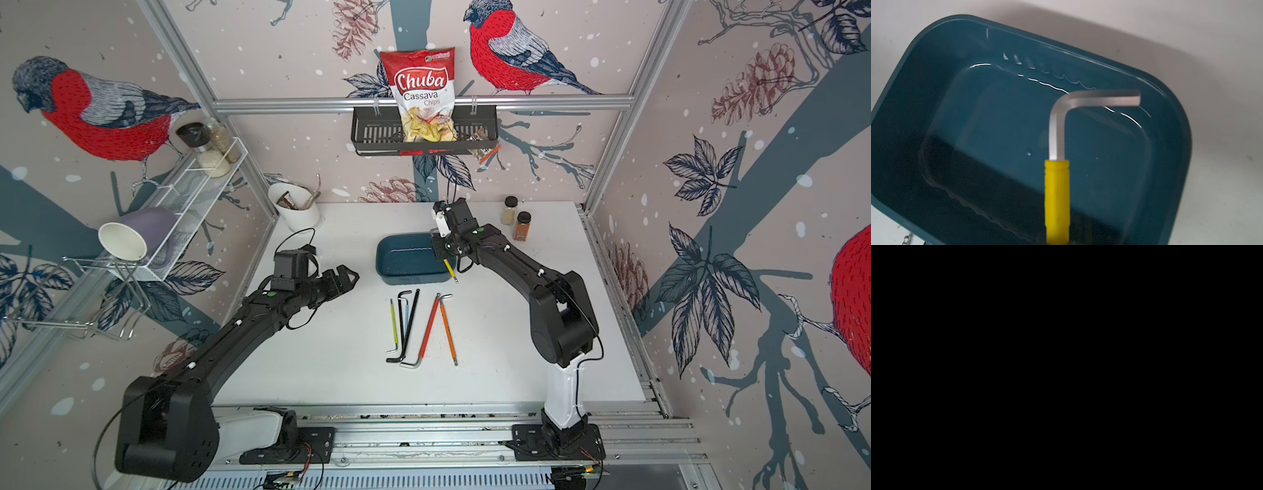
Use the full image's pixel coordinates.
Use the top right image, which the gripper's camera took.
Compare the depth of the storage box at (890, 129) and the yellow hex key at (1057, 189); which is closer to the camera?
yellow hex key
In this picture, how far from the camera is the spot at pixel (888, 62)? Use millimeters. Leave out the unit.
294
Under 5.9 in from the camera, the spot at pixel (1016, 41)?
no
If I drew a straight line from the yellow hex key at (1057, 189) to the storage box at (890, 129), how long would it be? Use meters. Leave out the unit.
0.202
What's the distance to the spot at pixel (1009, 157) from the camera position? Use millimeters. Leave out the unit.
249
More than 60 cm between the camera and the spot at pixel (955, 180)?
no
